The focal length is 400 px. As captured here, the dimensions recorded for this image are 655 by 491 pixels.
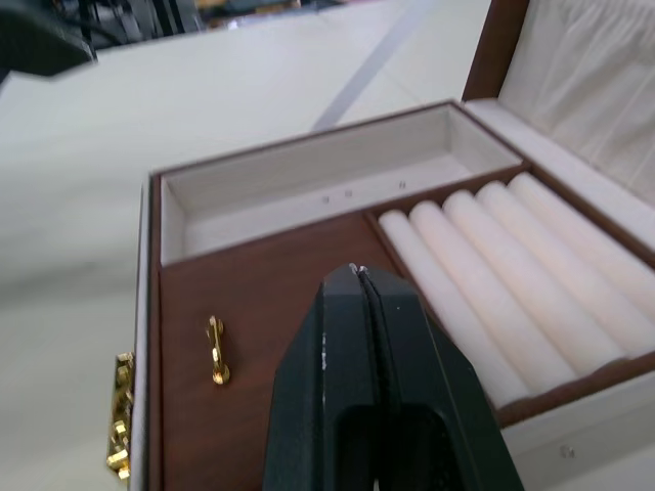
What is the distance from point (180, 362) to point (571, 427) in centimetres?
10.5

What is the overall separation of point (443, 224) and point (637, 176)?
0.077m

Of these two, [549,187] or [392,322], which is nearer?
[392,322]

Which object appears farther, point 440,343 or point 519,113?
point 519,113

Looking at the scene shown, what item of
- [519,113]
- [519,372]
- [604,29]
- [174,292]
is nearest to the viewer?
[519,372]

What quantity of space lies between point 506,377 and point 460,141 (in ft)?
0.454

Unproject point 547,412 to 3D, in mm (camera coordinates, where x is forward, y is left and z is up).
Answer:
(97, -54, -41)

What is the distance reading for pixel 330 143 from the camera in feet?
0.645

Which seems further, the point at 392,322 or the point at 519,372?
the point at 519,372

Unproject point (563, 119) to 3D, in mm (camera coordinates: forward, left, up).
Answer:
(178, -107, 57)

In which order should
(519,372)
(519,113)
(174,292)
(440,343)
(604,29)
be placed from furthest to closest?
(519,113)
(604,29)
(174,292)
(519,372)
(440,343)

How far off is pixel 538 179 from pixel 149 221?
0.518ft

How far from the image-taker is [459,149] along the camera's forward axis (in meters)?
0.211

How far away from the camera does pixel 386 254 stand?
0.459 feet

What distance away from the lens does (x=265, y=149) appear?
19.1 cm

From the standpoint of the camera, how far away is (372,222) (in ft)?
0.484

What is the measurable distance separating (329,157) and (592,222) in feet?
0.382

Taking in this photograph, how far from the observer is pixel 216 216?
197 millimetres

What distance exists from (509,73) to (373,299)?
18.0cm

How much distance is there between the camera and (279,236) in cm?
14.7

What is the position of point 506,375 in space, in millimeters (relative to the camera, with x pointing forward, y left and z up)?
(106, -48, -35)

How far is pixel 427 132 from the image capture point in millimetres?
209

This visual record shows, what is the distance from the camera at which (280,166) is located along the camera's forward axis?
0.196 metres
